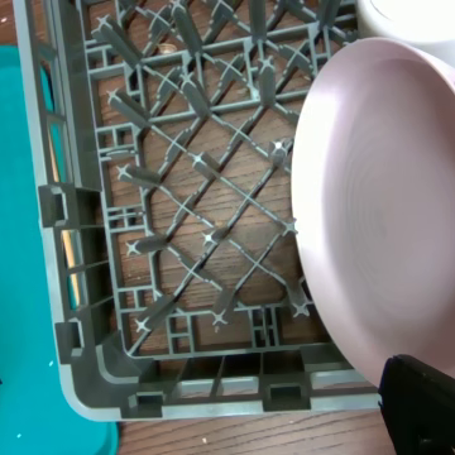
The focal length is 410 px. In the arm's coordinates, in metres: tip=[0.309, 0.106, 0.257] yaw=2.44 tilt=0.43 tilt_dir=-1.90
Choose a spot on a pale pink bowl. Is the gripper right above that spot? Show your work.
Pale pink bowl: pixel (410, 206)
Where the gripper would land: (240, 259)
Gap right in the picture: about 0.094 m
Gap up in the picture: about 0.043 m
Picture right, in the arm's axes = (cos(yaw), sin(yaw)) = (cos(2.44), sin(2.44)) = (-0.764, 0.645)
Picture up, in the arm's axes = (-sin(yaw), cos(yaw)) = (-0.645, -0.764)
Move = gap right * picture right + gap up * picture up = 0.094 * (-0.764, 0.645) + 0.043 * (-0.645, -0.764) = (-0.100, 0.028) m
New position = tip + move = (0.309, 0.106) + (-0.100, 0.028) = (0.209, 0.134) m
Distance to move = sqrt((-0.100)^2 + 0.028^2) = 0.104 m
Lined up (within 0.02 m)? 0.104 >= 0.02, so no
